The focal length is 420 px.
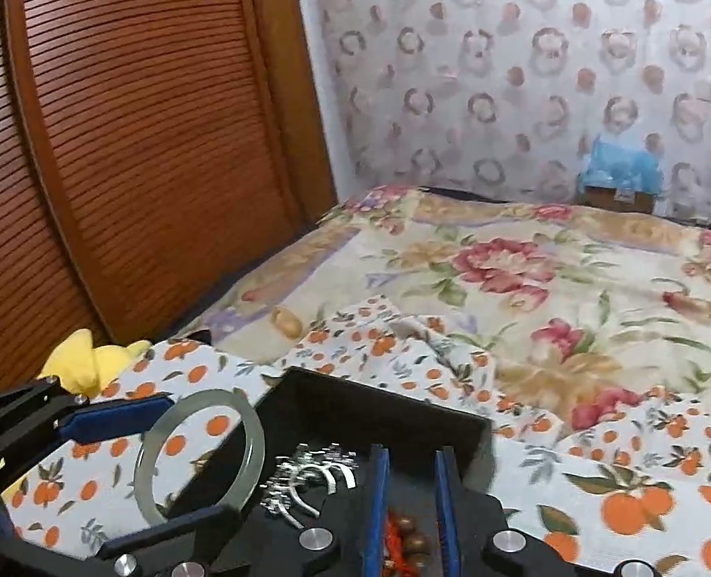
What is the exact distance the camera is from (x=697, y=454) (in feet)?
1.281

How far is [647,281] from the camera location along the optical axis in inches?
31.01

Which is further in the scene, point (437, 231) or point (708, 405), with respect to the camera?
point (437, 231)

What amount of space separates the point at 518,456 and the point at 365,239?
1000 mm

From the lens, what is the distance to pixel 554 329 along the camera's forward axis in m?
0.712

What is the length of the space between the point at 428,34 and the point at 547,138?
29.32 inches

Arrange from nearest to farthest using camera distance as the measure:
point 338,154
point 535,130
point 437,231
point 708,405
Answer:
point 708,405, point 437,231, point 535,130, point 338,154

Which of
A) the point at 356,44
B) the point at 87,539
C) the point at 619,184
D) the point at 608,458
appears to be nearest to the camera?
the point at 87,539

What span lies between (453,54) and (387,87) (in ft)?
1.268

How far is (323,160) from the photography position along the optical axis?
2.226 m

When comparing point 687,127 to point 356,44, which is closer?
point 687,127

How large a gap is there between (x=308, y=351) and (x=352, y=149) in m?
1.727

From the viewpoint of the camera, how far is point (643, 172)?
142.3cm

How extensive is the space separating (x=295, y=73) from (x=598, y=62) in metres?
1.405

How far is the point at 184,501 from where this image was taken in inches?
7.13

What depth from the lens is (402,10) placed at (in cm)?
167.8

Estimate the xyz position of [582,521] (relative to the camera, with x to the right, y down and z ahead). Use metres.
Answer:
(0.117, 0.119, 0.167)

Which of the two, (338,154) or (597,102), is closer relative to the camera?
(597,102)

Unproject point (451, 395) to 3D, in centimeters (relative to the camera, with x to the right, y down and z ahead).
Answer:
(13.1, 14.5, 54.4)

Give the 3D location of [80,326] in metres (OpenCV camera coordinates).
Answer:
(-0.645, 0.056, 0.814)

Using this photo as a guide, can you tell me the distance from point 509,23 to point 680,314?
4.874 ft

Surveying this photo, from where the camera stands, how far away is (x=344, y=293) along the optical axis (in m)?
0.963

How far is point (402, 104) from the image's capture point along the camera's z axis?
195.7 centimetres
